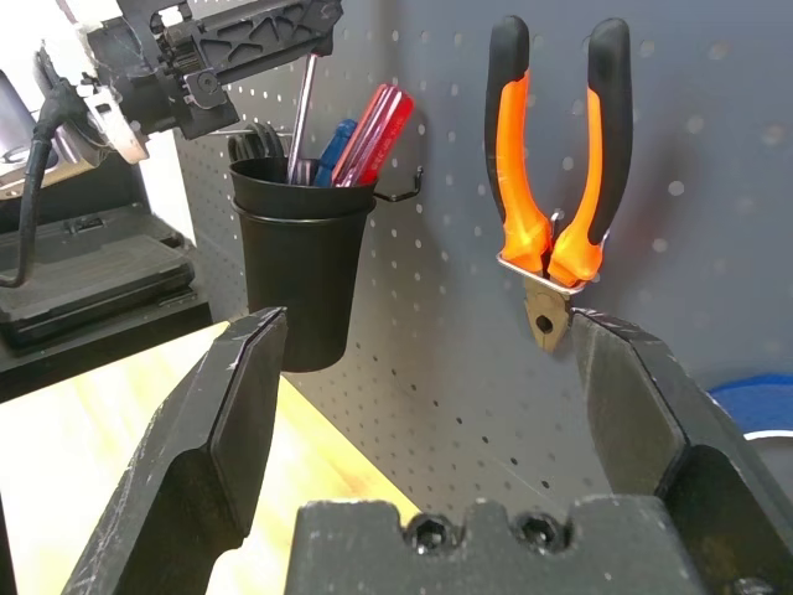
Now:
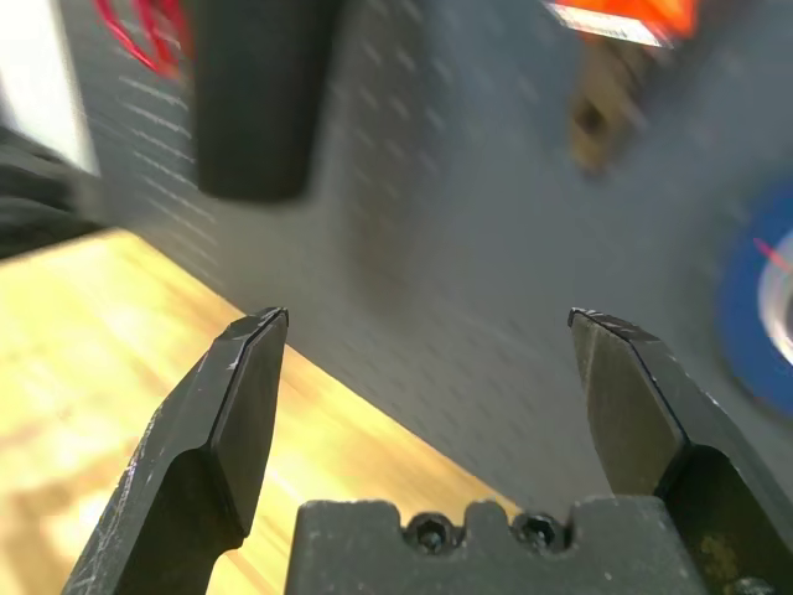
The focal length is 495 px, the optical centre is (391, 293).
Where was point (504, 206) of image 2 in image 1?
[506, 375]
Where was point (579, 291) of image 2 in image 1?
[568, 455]
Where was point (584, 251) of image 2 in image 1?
[569, 424]
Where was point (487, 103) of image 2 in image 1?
[487, 296]
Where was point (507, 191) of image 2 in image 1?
[507, 364]
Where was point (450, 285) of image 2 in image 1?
[471, 426]
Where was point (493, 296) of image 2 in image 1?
[504, 443]
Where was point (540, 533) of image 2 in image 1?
on the gripper
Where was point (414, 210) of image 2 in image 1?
[441, 361]
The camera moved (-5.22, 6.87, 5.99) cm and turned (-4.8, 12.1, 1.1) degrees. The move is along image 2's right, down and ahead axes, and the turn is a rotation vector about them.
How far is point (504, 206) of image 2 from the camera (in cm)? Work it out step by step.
Same point in image 1: (506, 375)
Lens distortion: small
With the camera's turn undone = (506, 375) rotated by (4.8, -12.1, -1.1) degrees = (400, 330)
Parallax in y = 330 - 206 = 124 px
Pixels from centre = 330 - 293 = 37 px
Depth = (focal length × move down - pixels from centre × move ahead) / parallax = (495 × 6.87 - 37 × 5.99) / 124 = (3400.65 - 221.63) / 124 = 3179.02 / 124 = 25.6 cm
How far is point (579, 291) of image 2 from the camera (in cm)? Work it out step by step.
Same point in image 1: (568, 455)
Lens distortion: small
With the camera's turn undone = (568, 455) rotated by (4.8, -12.1, -1.1) degrees = (457, 401)
Parallax in x = 457 - 579 = -122 px
Pixels from centre = 457 - 391 = 66 px
Depth = (focal length × move right - pixels from centre × move ahead) / parallax = (495 × (-5.22) - 66 × 5.99) / (-122) = (-2583.9 - 395.34) / (-122) = -2979.24 / (-122) = 24.4 cm
